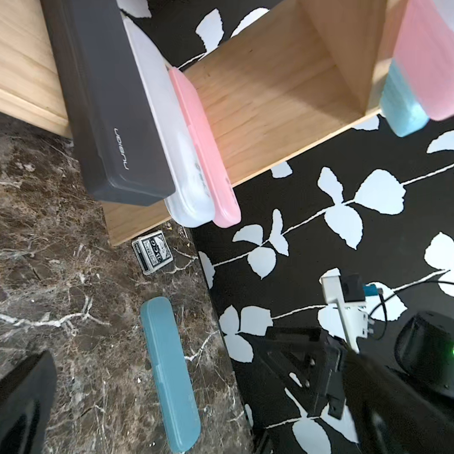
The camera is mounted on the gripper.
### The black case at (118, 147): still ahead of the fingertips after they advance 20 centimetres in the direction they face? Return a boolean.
false

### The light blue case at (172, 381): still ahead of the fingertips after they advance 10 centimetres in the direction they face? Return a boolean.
true

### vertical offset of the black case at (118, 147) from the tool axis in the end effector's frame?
3.7 centimetres up

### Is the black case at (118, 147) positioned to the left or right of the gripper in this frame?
left

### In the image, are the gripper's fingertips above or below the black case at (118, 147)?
below

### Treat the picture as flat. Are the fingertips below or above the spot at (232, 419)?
above

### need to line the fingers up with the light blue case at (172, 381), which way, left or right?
left

